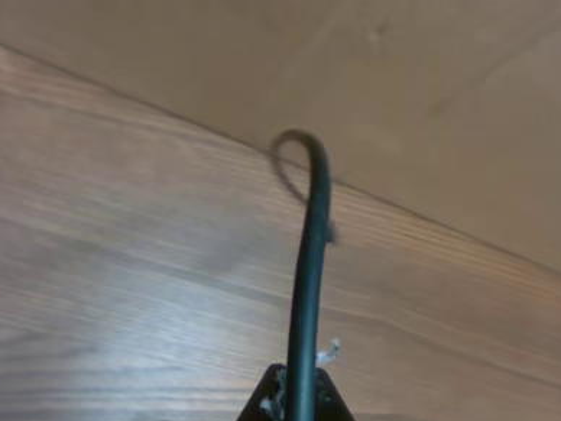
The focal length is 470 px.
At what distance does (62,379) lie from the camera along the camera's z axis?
41.5 centimetres

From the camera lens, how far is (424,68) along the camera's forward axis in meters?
0.40

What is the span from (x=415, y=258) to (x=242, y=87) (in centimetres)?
31.9

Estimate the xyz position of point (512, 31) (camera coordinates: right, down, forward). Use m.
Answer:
(0.175, -0.135, 0.347)

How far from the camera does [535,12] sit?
12.99 inches

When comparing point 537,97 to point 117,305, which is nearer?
point 537,97

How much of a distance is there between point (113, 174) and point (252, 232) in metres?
0.16

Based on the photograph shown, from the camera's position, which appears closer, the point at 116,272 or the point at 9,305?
the point at 9,305

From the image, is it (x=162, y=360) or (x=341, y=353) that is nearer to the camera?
(x=162, y=360)

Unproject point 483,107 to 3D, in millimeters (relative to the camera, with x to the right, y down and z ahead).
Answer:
(187, -94, 425)

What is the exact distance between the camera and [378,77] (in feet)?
1.37

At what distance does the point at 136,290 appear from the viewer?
0.46m

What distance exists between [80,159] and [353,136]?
0.922ft

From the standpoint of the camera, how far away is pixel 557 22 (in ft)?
1.09

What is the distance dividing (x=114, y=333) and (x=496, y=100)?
1.344 ft

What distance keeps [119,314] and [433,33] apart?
37.0 centimetres

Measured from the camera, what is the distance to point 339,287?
55.4cm

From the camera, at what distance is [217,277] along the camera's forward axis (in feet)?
1.64

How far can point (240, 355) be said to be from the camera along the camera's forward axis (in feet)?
1.58

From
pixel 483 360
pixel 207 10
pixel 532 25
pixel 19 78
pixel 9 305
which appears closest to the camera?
pixel 532 25

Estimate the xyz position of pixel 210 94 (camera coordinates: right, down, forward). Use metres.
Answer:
(-0.071, -0.118, 0.490)

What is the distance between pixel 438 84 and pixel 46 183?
0.38 meters

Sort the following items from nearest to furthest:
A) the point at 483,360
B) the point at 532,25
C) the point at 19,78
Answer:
the point at 532,25, the point at 19,78, the point at 483,360
